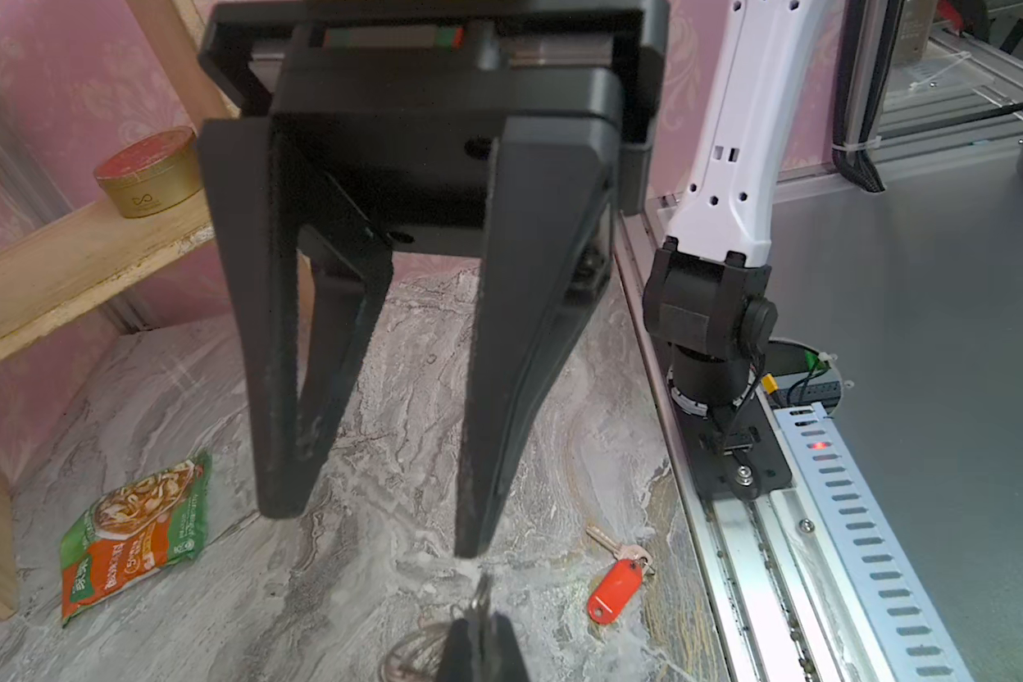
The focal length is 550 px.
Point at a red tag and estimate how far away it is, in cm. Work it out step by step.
Pixel: (624, 578)
Endpoints: (593, 620), (637, 561)
Size in pixels = sqrt((637 - 593)**2 + (620 - 561)**2) = 74 px
Actual size ~ 5.0 cm
Distance = focal length * actual size / size in pixels = 550 * 5.0 / 74 = 37.2 cm
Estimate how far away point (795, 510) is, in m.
0.41
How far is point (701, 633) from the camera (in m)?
0.37
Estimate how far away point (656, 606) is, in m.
0.39
